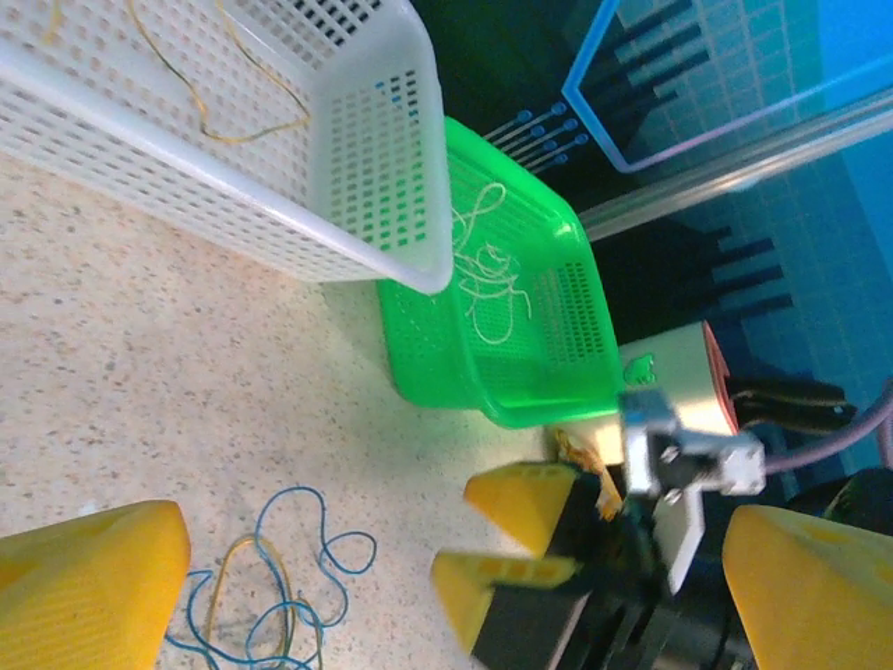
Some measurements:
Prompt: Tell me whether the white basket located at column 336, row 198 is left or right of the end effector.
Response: left

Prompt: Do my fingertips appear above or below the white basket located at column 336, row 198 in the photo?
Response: below

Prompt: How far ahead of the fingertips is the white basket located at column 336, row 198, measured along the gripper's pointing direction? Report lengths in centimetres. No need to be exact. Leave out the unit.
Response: 36

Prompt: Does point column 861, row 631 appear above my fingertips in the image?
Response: no

